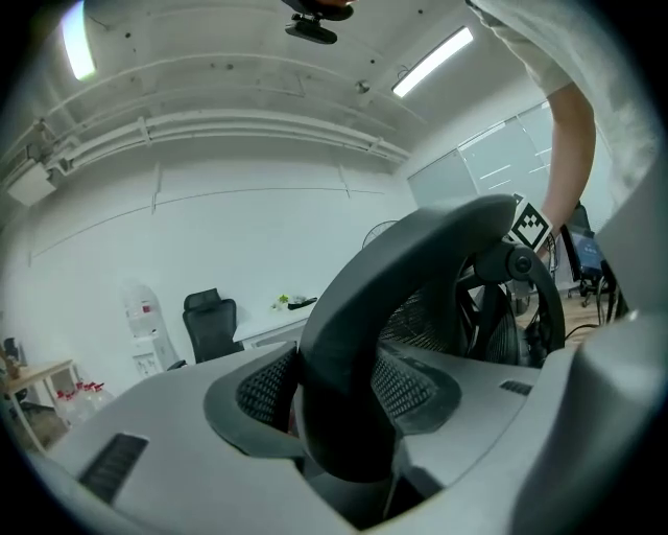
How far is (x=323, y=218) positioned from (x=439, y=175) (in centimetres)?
238.1

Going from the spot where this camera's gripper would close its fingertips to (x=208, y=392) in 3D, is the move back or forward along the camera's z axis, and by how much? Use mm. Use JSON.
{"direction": "back", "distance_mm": 60}

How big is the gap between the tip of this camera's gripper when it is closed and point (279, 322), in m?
1.193

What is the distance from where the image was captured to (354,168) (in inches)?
107.76

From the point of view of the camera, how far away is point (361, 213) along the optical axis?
254.2 centimetres

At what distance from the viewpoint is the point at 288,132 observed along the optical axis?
1.663 m

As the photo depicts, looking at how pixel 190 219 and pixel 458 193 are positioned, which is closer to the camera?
pixel 190 219

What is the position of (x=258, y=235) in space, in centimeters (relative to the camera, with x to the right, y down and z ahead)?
(-87.3, -33.7, 167.9)

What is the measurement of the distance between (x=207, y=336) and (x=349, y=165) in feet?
10.820

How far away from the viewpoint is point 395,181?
325.3 cm

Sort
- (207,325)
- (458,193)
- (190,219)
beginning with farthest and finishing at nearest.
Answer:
(458,193) > (190,219) > (207,325)

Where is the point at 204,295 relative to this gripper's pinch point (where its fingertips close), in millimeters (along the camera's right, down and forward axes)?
(-1224, 224, 1102)

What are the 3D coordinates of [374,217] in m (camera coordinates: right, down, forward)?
(0.678, -0.831, 2.668)

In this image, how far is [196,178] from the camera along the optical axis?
140.9 cm

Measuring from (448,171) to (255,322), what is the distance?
3672mm

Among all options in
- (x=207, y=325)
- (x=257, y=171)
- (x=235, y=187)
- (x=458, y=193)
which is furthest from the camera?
(x=458, y=193)

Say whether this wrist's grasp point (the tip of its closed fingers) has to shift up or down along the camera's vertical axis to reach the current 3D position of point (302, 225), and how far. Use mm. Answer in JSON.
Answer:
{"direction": "up", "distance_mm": 569}

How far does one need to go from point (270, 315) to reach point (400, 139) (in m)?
4.129

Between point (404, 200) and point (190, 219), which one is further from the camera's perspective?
point (404, 200)

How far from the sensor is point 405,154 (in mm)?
2694

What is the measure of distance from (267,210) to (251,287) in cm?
93.8

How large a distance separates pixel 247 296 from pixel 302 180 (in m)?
1.731

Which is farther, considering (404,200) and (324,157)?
(404,200)

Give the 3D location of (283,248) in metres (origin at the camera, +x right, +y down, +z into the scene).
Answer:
(-0.608, -0.201, 1.796)

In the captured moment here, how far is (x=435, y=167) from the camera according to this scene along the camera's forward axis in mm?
2434

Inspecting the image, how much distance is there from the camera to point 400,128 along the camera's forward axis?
2.724 m

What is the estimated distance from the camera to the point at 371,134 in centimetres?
272.7
